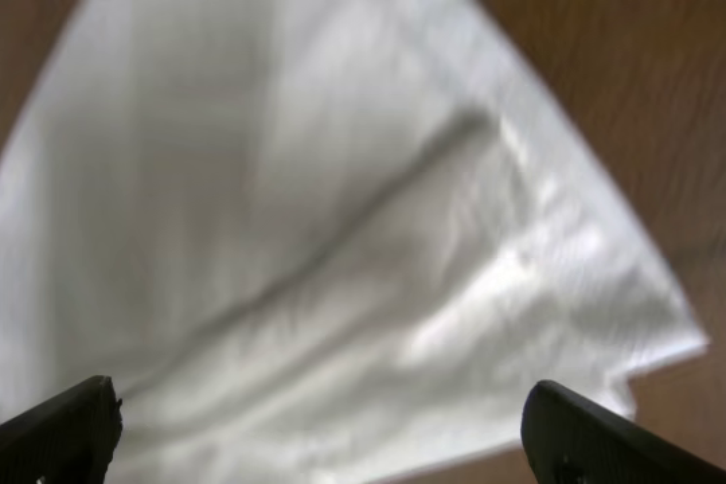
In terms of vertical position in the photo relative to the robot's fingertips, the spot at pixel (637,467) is further down.
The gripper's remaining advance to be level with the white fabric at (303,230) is 4.8 in.
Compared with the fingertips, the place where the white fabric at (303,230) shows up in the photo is higher.
